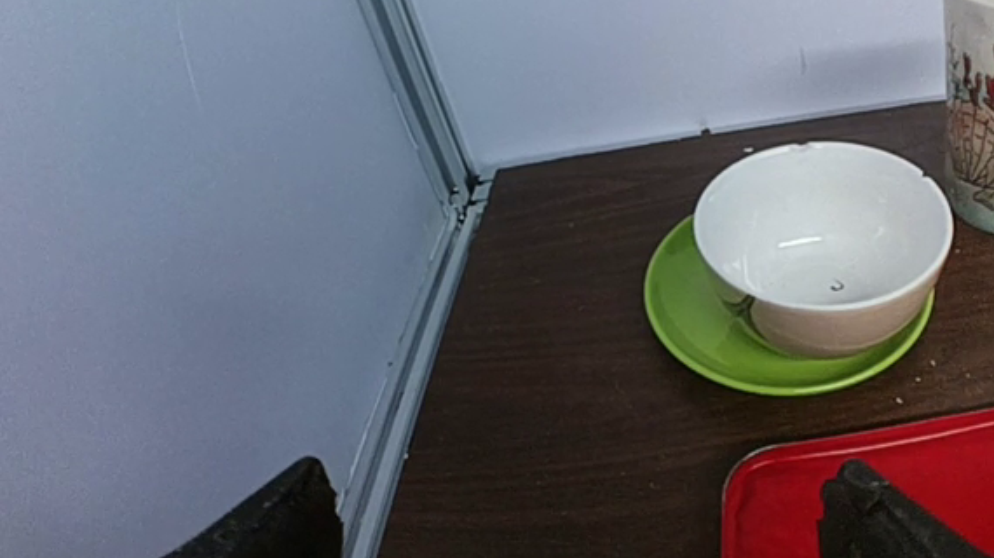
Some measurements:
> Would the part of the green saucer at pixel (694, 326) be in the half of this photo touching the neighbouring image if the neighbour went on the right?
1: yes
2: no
1
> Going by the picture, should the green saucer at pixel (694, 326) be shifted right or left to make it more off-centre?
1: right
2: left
1
